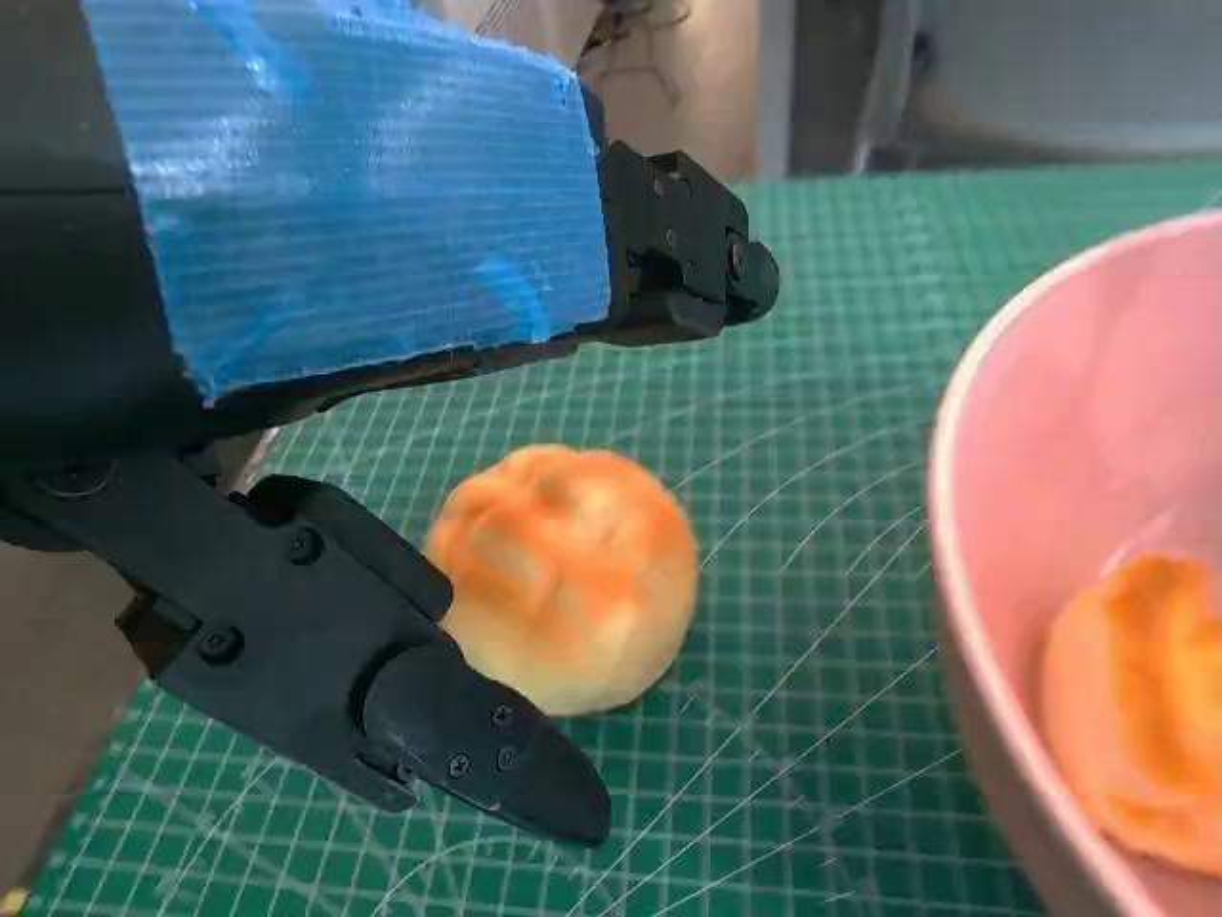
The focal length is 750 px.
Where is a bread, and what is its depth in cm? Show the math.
Location: (1146, 707)
Edges: (1129, 558), (1129, 849)
Span in pixels = 849 − 558 = 291 px
Real span ≈ 6.0 cm
Distance = focal length × real span ÷ span in pixels = 750 × 6.0 ÷ 291 = 15.5 cm
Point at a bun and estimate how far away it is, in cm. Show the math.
Location: (566, 572)
Edges: (562, 446), (562, 715)
Span in pixels = 715 − 446 = 269 px
Real span ≈ 7.0 cm
Distance = focal length × real span ÷ span in pixels = 750 × 7.0 ÷ 269 = 19.5 cm
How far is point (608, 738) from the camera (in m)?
0.203
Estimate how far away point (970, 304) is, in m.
0.299
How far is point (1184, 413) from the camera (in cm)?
19.3
